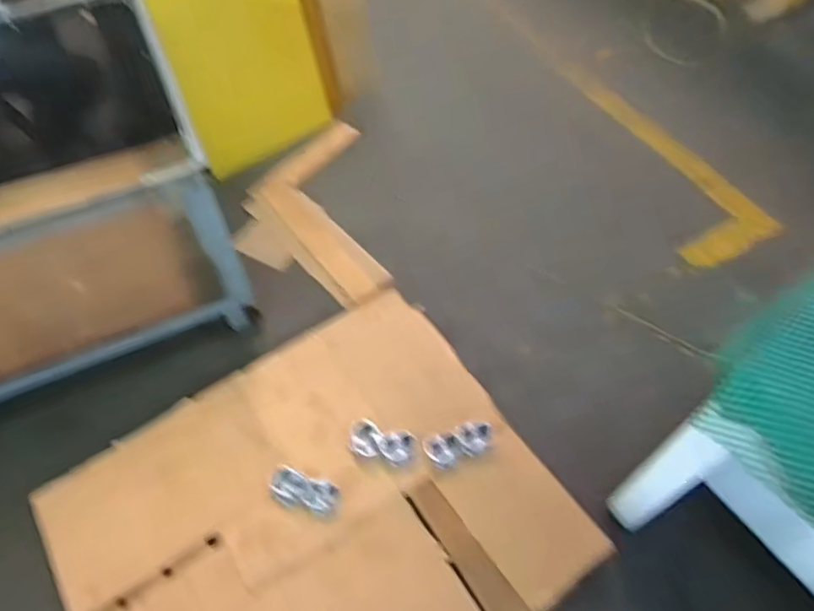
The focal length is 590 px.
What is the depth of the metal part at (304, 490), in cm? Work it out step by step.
Edges: (270, 480), (337, 504)
Actual size ≈ 15.9 cm
Size in pixels = √((337 − 270)² + (504 − 480)²) = 71 px
Depth = focal length × actual size ÷ size in pixels = 590 × 15.9 ÷ 71 = 132.1 cm
